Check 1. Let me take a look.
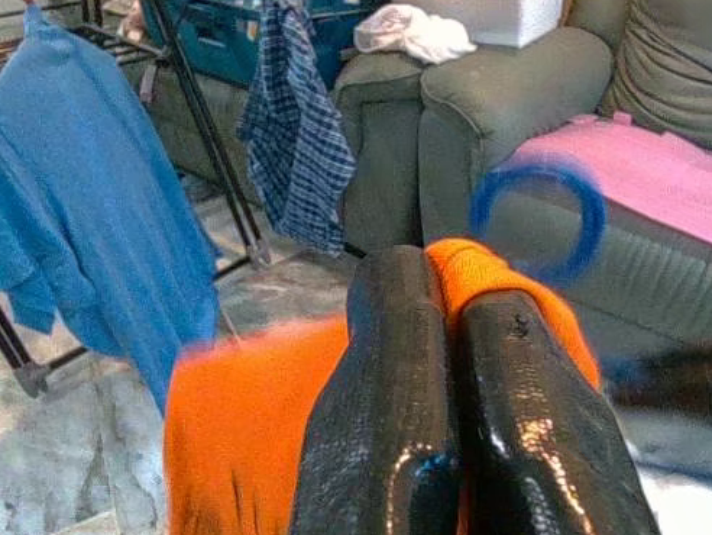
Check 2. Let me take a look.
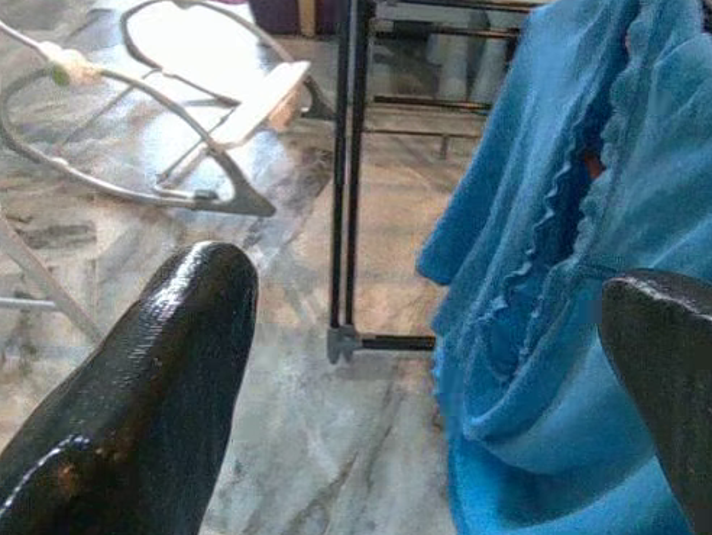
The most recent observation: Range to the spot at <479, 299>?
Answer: The camera is 39.7 cm from the spot at <479, 299>.
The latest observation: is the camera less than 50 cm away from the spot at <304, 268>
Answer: no
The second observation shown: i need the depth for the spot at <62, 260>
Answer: Its depth is about 108.6 cm.
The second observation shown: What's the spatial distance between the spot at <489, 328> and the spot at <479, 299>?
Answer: Roughly 3.1 cm in a straight line.
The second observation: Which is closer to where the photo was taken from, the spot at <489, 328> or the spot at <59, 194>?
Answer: That would be the spot at <489, 328>.
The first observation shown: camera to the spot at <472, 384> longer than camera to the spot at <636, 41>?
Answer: no
